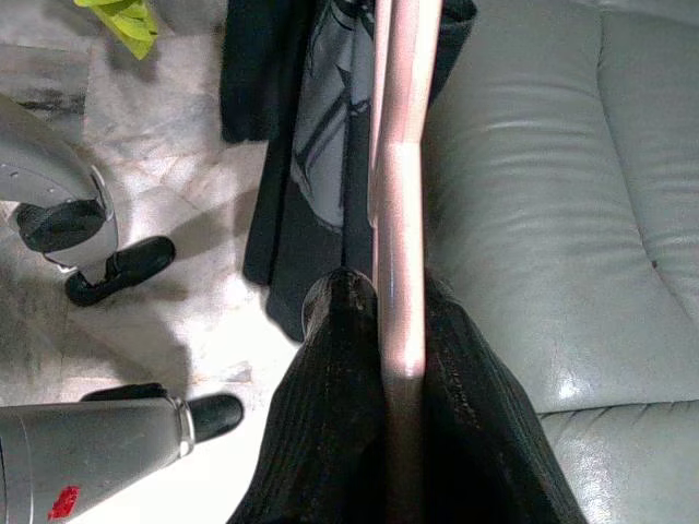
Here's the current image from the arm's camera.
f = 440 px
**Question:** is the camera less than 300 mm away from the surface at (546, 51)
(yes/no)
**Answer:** No

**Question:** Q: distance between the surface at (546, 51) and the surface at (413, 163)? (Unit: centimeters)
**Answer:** About 58.1 cm.

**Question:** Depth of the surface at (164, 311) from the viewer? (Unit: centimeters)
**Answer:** About 73.6 cm.

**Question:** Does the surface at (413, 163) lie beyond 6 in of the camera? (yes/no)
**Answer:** No

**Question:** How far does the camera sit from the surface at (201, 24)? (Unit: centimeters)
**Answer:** Somewhere near 93.3 cm.

